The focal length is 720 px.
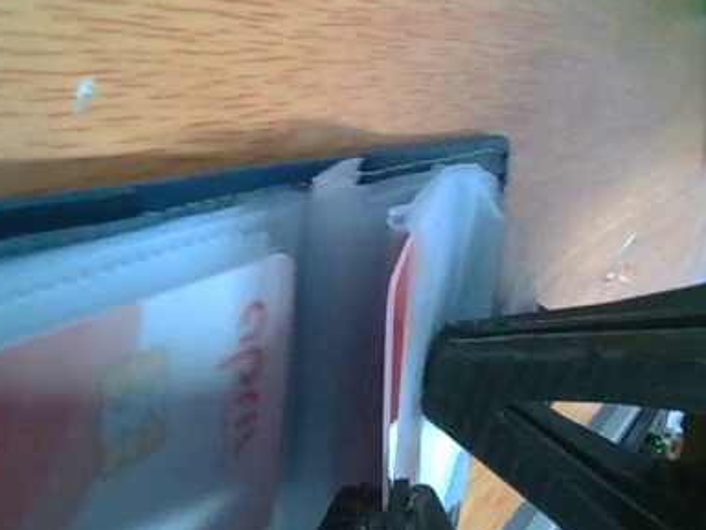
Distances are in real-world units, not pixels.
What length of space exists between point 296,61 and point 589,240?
0.174 metres

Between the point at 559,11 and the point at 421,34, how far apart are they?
0.066 metres

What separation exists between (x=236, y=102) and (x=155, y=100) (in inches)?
0.49

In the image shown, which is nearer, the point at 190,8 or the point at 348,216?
the point at 190,8

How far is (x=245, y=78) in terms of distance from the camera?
88 millimetres

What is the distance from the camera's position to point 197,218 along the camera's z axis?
0.080 m

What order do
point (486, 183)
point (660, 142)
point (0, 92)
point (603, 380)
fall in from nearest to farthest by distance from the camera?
1. point (0, 92)
2. point (603, 380)
3. point (486, 183)
4. point (660, 142)

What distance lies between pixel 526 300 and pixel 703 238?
38.0 cm

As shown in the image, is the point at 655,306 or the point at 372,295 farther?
the point at 655,306

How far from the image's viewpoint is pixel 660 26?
25.4 cm

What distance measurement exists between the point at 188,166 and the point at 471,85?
0.074m

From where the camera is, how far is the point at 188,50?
80 millimetres

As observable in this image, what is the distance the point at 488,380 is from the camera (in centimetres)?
12.9

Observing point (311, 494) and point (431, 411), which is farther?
point (431, 411)

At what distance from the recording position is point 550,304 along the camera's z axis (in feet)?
0.737

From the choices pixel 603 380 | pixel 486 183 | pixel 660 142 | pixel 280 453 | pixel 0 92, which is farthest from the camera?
pixel 660 142

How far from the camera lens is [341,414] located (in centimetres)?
10.3

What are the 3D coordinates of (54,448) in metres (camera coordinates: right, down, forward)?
(-0.026, 0.016, 0.062)

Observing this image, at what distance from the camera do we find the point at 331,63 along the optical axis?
102 millimetres

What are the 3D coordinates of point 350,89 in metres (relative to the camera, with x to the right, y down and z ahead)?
(0.000, -0.026, 0.107)

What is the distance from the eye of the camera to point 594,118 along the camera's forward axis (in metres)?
0.214

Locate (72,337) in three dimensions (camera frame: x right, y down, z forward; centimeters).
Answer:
(-2.4, 0.6, 6.2)

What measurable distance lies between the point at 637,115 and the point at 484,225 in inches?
5.65
